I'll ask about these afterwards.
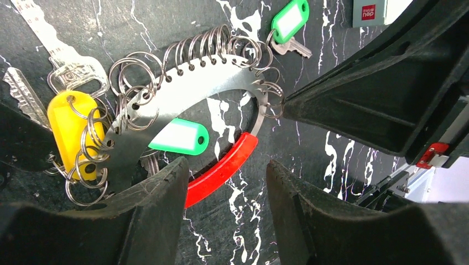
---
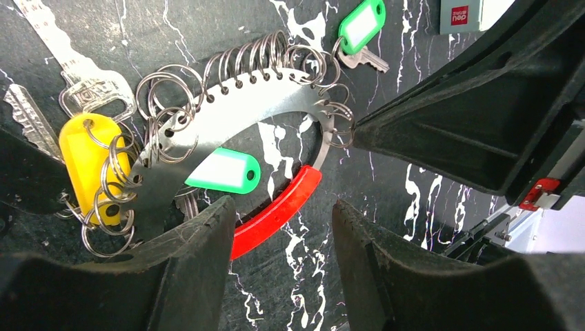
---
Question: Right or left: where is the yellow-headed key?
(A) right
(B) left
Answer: B

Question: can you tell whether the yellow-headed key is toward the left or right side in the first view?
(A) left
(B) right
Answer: A

